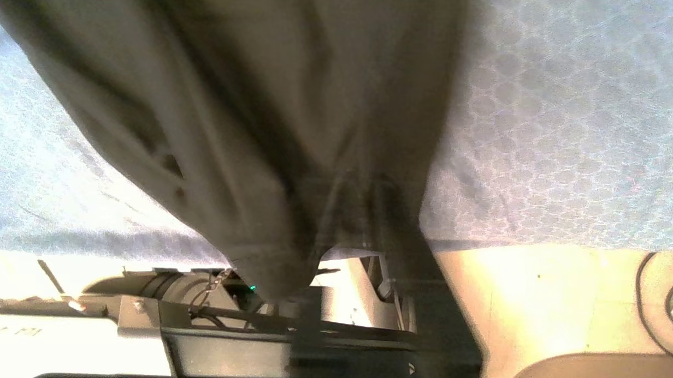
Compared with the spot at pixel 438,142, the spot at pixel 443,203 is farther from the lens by 2.2 centimetres.
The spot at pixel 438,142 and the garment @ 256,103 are 7.3 centimetres apart.
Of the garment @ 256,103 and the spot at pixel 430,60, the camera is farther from the garment @ 256,103.
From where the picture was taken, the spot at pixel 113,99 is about 15.0 centimetres away.
